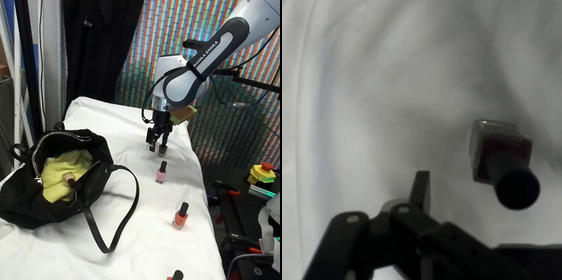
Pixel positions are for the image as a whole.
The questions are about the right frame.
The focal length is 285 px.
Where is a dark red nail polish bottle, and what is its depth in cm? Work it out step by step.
Location: (502, 144)
Edges: (471, 170), (529, 159)
Size in the image = √((529 - 471)² + (170 - 159)²) = 59 px
True size ≈ 2.9 cm
Depth = focal length × true size / size in the image = 285 × 2.9 / 59 = 14.0 cm
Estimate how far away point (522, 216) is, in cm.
19.5
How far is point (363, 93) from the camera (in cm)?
17.7
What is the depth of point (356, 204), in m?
0.194
